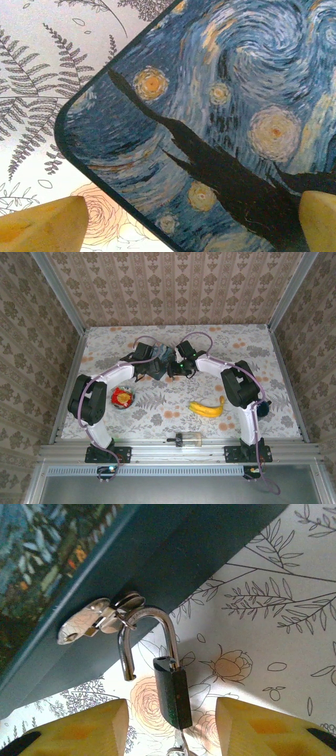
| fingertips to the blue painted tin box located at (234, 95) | Right 1.7 cm, up 3.9 cm, forward 2.1 cm. |
